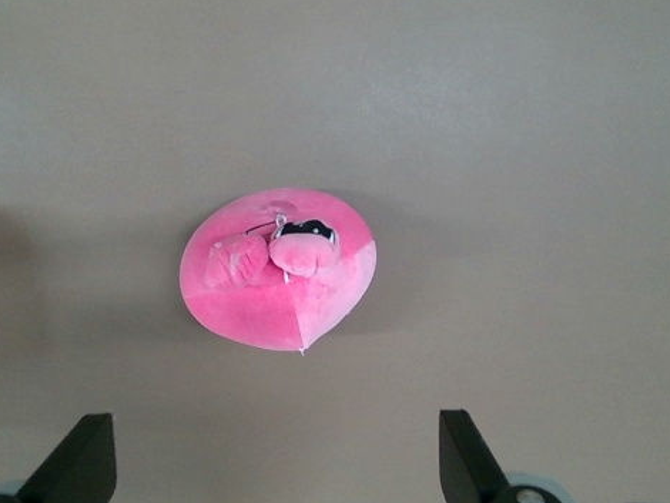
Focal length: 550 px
point 588,160 depth (from camera) (millimetres): 594
toy in frame: Y
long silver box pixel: not found
